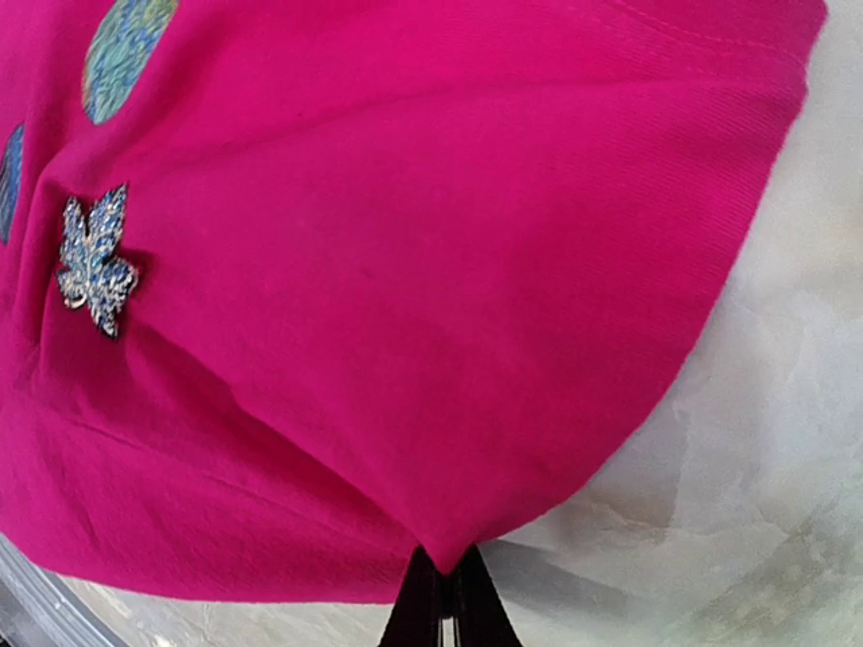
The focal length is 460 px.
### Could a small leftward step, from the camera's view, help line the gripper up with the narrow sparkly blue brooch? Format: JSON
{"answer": "yes"}

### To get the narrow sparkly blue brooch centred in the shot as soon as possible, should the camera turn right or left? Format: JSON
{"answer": "left"}

